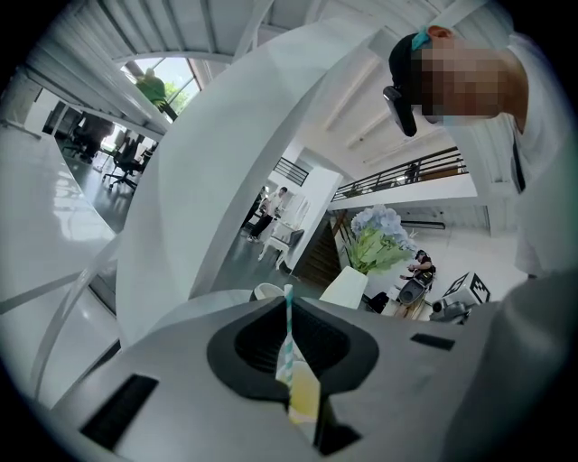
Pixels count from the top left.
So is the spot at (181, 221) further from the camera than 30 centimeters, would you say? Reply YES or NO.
NO
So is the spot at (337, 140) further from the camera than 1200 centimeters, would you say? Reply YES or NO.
NO
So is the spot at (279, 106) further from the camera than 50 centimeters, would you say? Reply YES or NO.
NO
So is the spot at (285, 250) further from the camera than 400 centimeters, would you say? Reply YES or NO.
NO
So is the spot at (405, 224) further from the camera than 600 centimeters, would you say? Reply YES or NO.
NO
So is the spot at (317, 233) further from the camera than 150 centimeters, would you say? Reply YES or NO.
YES
